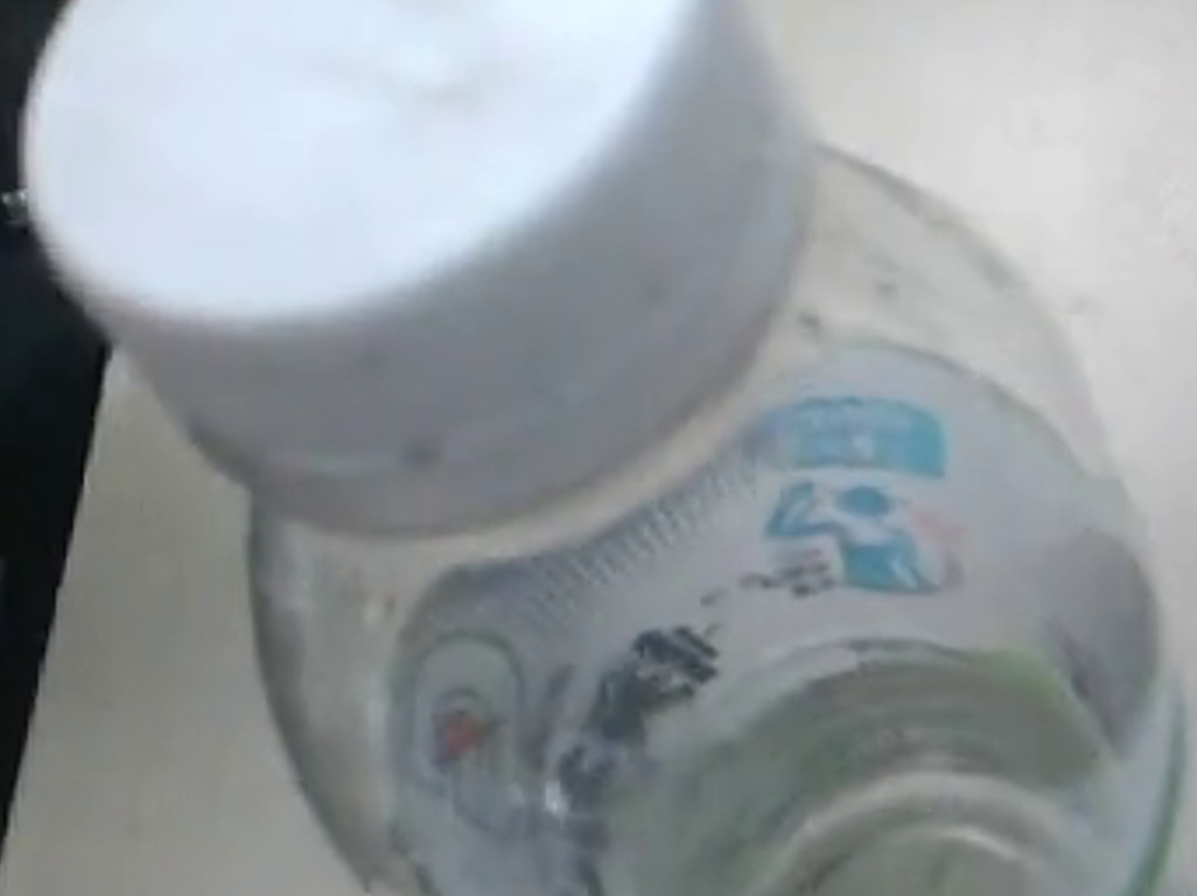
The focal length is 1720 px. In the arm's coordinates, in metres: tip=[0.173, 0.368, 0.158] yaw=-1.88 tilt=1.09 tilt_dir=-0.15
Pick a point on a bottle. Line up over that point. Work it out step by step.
Bottle: at (624, 596)
Where the gripper would land: (606, 689)
Gap right in the picture ≈ 0.007 m
Gap up in the picture ≈ -0.004 m
Picture right, in the arm's axes = (cos(yaw), sin(yaw)) = (cos(-1.88), sin(-1.88)) = (-0.304, -0.953)
Picture up, in the arm's axes = (-sin(yaw), cos(yaw)) = (0.953, -0.304)
Move = gap right * picture right + gap up * picture up = 0.007 * (-0.304, -0.953) + (-0.004) * (0.953, -0.304) = (-0.006, -0.005) m
Target = tip + move = (0.173, 0.368) + (-0.006, -0.005) = (0.167, 0.363) m
Length of the move = sqrt((-0.006)^2 + (-0.005)^2) = 0.008 m
Lined up to begin with (within 0.02 m)? 0.008 < 0.02, so yes
